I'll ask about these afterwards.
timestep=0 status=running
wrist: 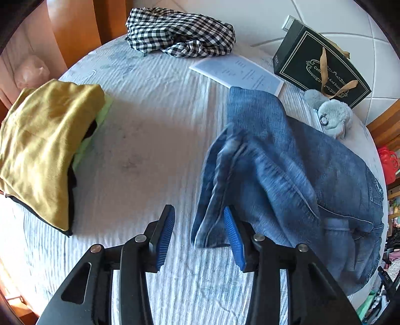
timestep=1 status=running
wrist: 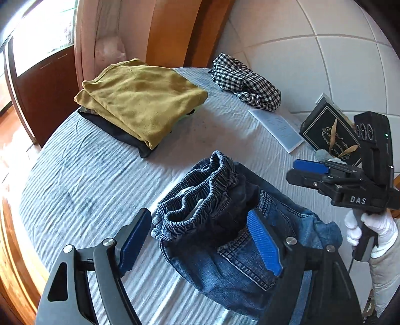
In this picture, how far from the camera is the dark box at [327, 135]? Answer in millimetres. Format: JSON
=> {"answer_mm": 411}
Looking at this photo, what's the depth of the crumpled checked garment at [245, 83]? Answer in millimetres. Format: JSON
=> {"answer_mm": 460}
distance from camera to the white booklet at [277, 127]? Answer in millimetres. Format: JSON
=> {"answer_mm": 454}
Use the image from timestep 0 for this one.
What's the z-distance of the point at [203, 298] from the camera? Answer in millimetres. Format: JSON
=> {"answer_mm": 150}
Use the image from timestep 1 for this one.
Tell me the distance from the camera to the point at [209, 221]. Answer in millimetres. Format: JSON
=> {"answer_mm": 180}
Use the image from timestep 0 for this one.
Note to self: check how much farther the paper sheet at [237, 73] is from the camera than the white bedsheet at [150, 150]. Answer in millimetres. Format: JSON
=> {"answer_mm": 83}
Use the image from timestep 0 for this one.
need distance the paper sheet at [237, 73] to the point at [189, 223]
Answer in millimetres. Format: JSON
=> {"answer_mm": 318}
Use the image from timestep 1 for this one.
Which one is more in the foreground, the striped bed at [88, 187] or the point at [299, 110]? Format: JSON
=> {"answer": "striped bed at [88, 187]"}
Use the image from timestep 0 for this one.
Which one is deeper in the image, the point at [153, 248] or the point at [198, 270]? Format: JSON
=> {"answer": "point at [198, 270]"}
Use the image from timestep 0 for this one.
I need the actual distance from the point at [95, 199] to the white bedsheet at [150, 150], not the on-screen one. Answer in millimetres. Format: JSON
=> {"answer_mm": 105}
